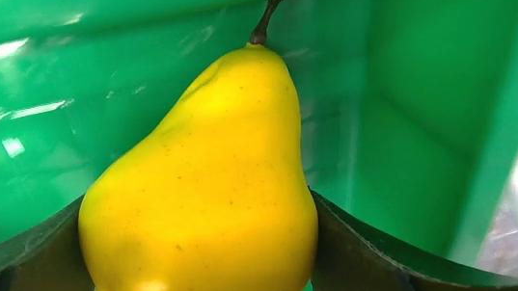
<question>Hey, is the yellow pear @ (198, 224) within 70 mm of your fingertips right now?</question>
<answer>Yes.</answer>
